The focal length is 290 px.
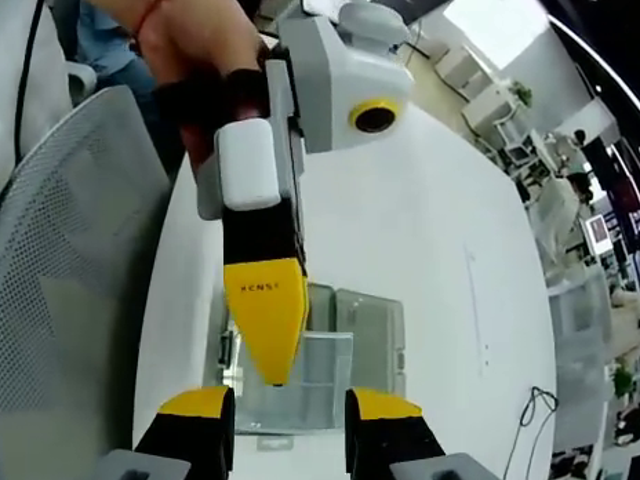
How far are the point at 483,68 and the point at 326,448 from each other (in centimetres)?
474.0

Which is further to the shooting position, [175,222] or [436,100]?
[436,100]

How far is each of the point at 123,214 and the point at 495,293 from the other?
2.381ft

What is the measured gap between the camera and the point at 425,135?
2.372ft

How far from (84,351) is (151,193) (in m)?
0.184

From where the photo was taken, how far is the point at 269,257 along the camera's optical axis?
0.103m

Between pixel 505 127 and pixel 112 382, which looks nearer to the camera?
pixel 112 382

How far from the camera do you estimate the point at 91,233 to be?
20.3 centimetres

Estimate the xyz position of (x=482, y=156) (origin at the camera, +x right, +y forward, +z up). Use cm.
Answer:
(60.8, 93.8, 31.6)

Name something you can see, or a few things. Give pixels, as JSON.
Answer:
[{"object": "grey mesh chair", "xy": [57, 308]}]

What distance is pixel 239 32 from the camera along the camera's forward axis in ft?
0.370

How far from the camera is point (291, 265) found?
0.338 feet

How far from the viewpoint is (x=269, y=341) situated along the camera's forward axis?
0.107m

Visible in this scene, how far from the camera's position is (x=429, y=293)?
1.530 ft

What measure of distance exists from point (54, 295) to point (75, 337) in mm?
44

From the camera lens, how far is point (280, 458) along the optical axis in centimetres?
24.9

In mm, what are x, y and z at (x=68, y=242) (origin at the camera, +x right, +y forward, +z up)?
(-205, 174, 3)

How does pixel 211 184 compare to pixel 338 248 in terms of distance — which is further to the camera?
pixel 338 248
